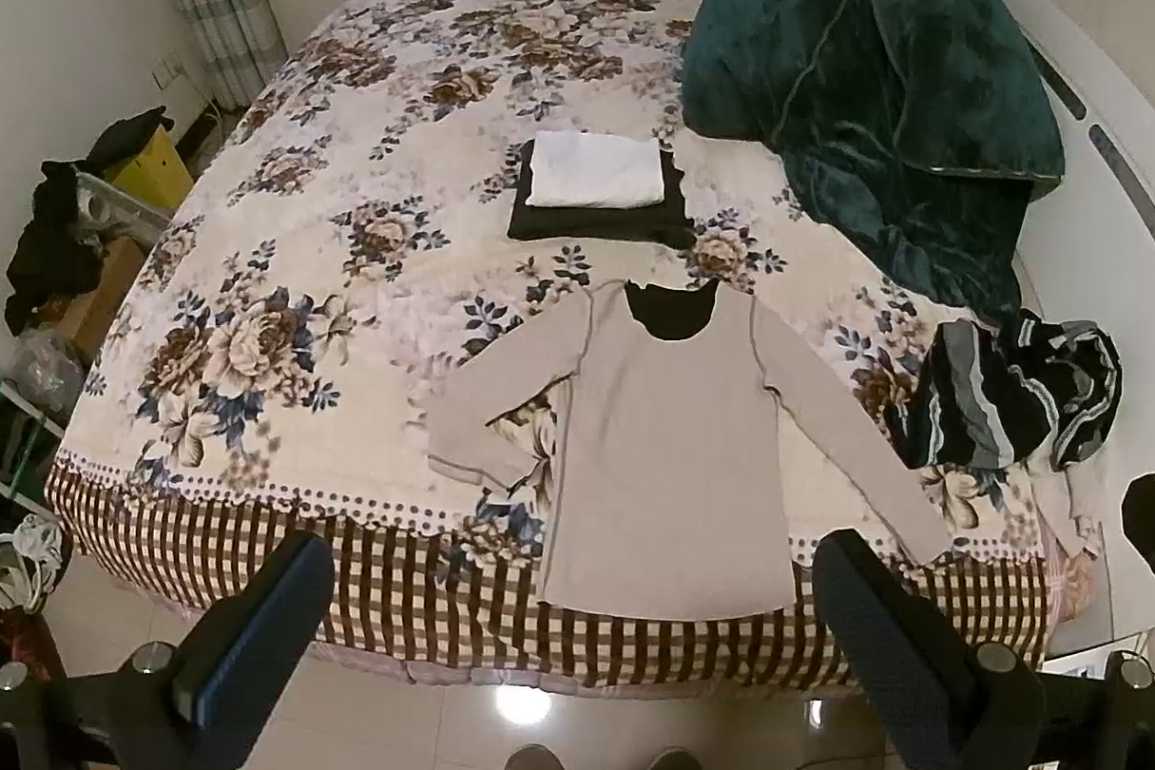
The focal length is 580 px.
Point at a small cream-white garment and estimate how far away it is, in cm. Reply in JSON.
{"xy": [578, 168], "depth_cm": 83.7}
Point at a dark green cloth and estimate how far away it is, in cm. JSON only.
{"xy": [875, 61], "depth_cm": 83.2}
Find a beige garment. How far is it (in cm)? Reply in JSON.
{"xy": [668, 477], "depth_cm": 69.0}
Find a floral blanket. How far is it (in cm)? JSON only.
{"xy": [340, 259], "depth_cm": 88.6}
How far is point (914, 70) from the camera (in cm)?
76.6
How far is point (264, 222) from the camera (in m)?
0.94
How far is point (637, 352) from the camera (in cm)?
77.9
